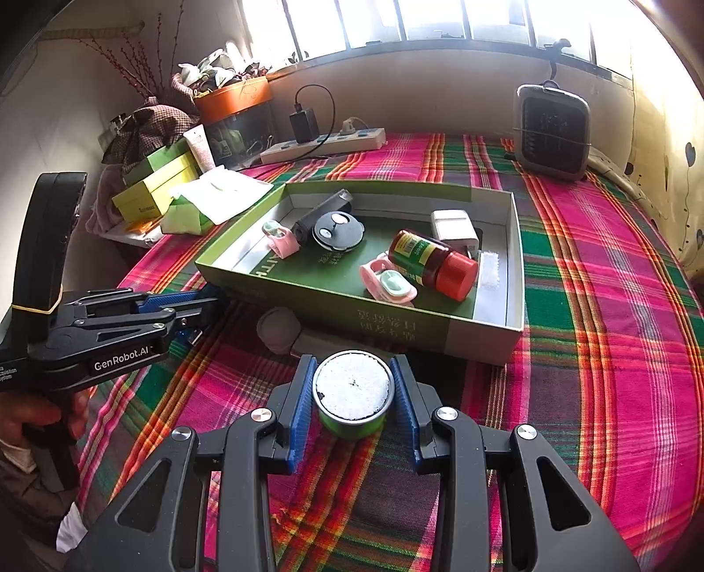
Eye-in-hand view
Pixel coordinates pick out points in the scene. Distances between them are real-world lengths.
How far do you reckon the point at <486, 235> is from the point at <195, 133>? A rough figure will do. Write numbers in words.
Sixty-four centimetres.
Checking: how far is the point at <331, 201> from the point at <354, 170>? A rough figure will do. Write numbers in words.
Fifteen centimetres.
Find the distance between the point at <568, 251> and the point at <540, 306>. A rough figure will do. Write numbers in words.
Eight centimetres.
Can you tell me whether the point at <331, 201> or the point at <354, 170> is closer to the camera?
The point at <331, 201>.
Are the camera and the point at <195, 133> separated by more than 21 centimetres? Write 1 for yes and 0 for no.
1
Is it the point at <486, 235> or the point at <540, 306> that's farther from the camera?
The point at <486, 235>.
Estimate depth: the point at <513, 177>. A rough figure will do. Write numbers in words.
Twenty-nine centimetres.
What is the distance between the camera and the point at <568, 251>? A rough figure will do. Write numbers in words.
Eighteen centimetres.
